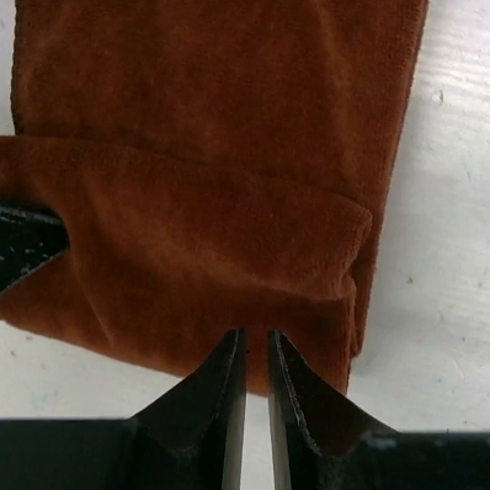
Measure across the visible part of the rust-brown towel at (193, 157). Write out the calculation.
Actual span ≈ 14.5 cm
Opposite edges: (15, 123), (385, 194)
Apparent span = √((385 − 15)² + (194 − 123)²) = 377 px
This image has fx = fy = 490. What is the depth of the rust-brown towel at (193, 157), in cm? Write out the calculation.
Distance = focal length × actual span ÷ apparent span = 490 × 14.5 ÷ 377 = 18.8 cm
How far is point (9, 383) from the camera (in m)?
0.256
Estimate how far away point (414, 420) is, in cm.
20.5
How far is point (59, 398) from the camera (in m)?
0.250
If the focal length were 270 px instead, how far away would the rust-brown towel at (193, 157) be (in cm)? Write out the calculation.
Distance = focal length × actual span ÷ apparent span = 270 × 14.5 ÷ 377 = 10.4 cm
